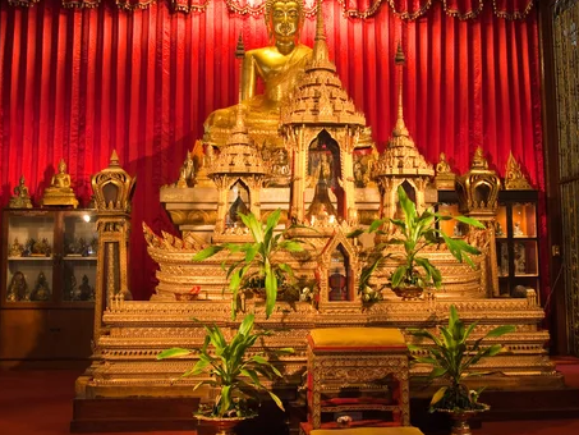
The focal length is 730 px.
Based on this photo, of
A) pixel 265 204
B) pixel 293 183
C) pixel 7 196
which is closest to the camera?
pixel 293 183

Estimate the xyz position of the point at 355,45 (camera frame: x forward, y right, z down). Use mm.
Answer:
(8206, 750, -1939)

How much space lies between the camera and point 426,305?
4535mm

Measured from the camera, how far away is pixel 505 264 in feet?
25.1

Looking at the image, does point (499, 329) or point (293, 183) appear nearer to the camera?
point (499, 329)

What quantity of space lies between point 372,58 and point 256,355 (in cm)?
484

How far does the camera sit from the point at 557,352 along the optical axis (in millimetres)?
7752

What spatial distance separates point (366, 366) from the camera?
3653 millimetres

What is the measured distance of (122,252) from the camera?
583 cm

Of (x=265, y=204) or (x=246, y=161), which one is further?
(x=265, y=204)

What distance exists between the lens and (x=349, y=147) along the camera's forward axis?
202 inches

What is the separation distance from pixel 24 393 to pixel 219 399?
2.42 meters

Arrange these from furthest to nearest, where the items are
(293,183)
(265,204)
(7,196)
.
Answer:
(7,196) > (265,204) > (293,183)

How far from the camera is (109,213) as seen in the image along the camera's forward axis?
19.1 ft

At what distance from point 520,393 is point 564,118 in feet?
14.8

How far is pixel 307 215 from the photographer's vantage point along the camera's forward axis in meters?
5.21

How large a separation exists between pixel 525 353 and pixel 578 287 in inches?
134

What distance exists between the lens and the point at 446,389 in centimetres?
401

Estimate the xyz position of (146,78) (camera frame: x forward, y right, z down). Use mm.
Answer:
(7982, -1556, -1508)

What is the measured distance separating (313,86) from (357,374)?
2247mm

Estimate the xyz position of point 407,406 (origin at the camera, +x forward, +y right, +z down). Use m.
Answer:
(3.69, 0.60, 0.96)

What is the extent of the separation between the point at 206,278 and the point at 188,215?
1.41 meters

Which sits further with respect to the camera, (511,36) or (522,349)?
(511,36)
